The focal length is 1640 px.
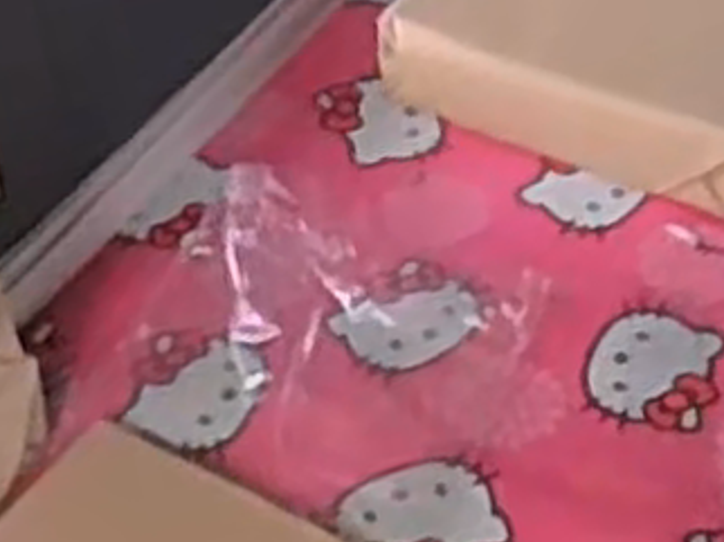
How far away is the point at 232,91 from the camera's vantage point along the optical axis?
1.077 m

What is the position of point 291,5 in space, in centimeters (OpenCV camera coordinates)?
(-4.8, -17.9, 110.8)

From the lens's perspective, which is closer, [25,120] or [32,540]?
[32,540]

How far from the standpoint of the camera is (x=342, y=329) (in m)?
0.928

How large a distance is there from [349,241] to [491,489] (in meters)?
0.172

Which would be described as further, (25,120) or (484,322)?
(25,120)

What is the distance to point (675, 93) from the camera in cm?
99.3

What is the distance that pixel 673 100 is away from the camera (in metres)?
0.990

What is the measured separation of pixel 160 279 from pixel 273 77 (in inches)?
7.46

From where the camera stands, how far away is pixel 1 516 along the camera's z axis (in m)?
0.865

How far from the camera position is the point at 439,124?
104.0cm

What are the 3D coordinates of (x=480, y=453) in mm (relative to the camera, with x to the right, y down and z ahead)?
(63, 97, 876)

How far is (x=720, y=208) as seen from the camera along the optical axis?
96.8 centimetres

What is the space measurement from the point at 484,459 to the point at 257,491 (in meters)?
0.120

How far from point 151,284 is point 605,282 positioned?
26.2cm

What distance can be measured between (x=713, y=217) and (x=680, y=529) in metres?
0.220

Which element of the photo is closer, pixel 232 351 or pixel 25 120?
pixel 232 351

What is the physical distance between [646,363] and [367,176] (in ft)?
0.741

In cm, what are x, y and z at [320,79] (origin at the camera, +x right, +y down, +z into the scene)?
(-2.7, -12.5, 107.6)

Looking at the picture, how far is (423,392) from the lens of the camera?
90.2 centimetres

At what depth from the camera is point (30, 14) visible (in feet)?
3.648
